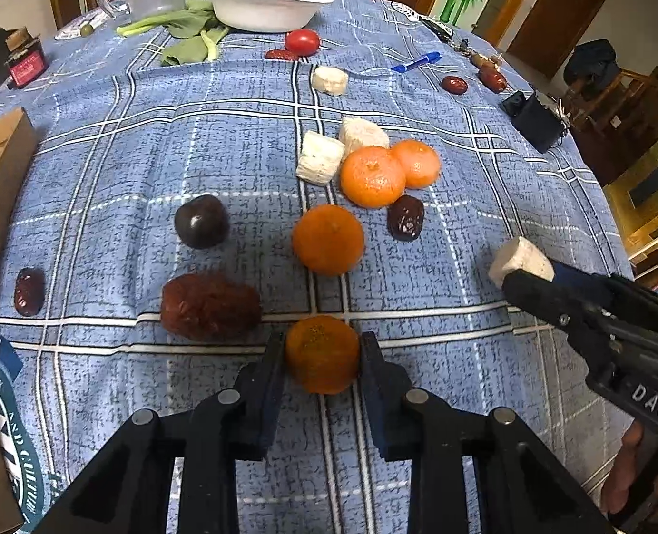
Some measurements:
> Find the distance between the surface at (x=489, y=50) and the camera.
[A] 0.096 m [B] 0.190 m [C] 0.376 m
C
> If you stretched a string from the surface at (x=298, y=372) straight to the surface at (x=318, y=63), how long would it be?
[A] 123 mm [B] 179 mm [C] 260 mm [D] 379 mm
C
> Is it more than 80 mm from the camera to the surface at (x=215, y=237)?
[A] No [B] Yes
B
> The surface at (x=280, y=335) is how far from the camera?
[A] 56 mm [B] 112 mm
B
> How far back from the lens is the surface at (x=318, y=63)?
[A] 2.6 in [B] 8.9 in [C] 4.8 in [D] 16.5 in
B
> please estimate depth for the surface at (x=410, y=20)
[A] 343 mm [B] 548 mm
A
